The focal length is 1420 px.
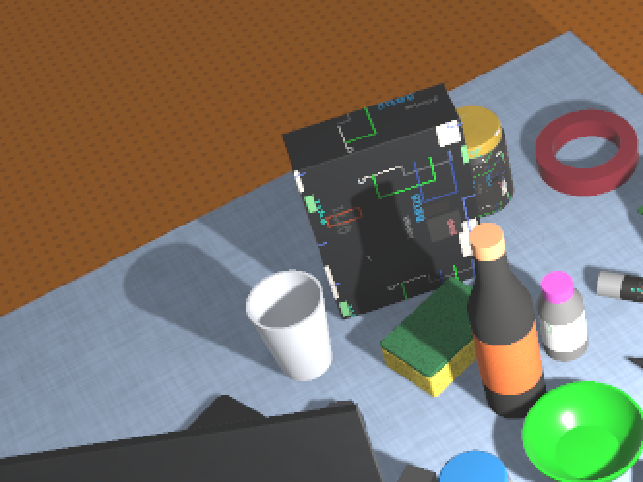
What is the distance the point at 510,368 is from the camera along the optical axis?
1.306m

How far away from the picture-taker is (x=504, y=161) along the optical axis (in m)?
1.517

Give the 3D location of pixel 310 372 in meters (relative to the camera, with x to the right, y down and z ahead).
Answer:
(-0.011, 0.134, 1.444)

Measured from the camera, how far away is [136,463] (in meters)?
0.938

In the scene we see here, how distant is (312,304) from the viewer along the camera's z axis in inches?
56.95

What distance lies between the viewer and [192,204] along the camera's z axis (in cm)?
285.5

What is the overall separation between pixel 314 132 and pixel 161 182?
157.4 cm

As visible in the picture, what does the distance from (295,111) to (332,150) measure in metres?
1.640

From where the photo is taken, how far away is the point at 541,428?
52.29 inches

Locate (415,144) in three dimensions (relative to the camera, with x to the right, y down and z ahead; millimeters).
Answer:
(89, -92, 1354)

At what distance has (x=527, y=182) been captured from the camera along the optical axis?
1579mm

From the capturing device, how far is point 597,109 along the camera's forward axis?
1636mm
